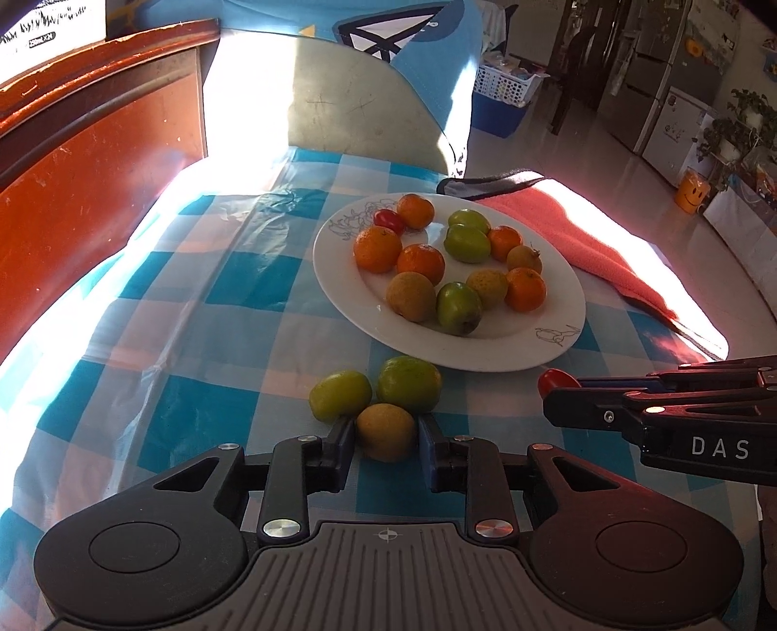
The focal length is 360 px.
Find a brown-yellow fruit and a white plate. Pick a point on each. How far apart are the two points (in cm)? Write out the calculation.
Brown-yellow fruit: at (411, 296), depth ≈ 20.8 cm
White plate: at (508, 340), depth ≈ 21.5 cm
Difference in the image plane ≈ 6.6 cm
Depth difference = 21.5 − 20.8 = 0.7 cm
Distance = √(difference in the image plane² + depth difference²) = √(6.6² + 0.7²) = 6.6 cm
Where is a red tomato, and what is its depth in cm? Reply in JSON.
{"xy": [554, 377], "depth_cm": 16.8}
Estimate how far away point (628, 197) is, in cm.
146.9
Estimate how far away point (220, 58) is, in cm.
29.2
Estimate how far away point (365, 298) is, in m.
0.221
